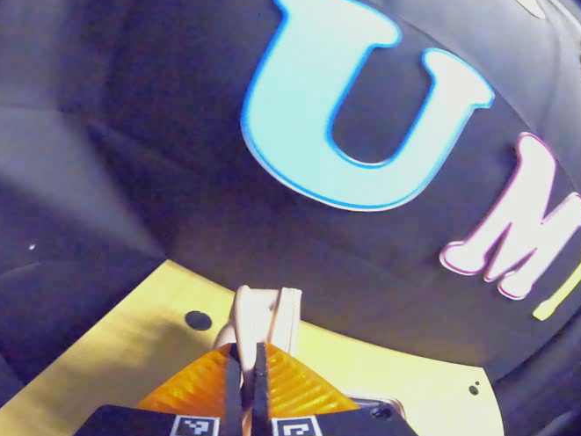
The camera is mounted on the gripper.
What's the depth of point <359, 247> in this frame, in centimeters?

Approx. 44.6 centimeters.

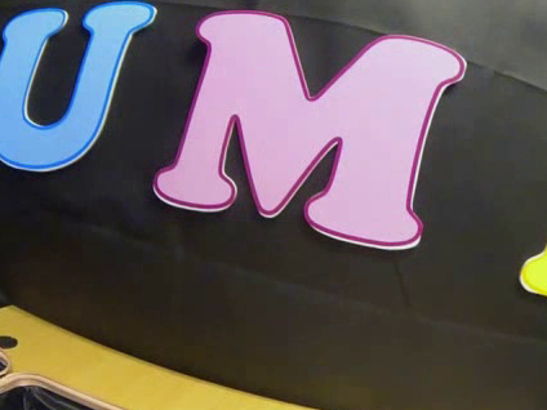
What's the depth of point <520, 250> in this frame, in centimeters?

Approx. 47.9 centimeters.

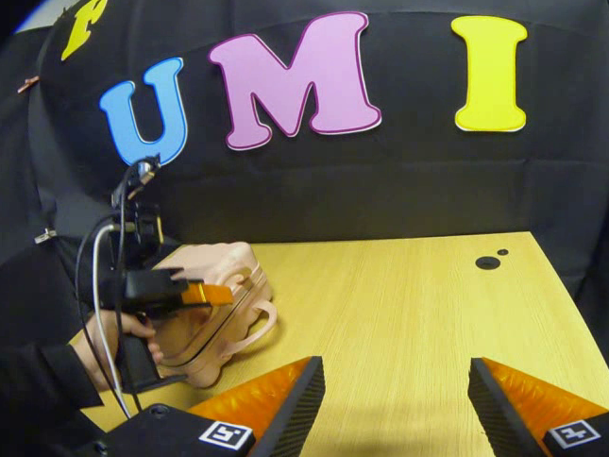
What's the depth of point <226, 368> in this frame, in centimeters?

Approx. 48.8 centimeters.

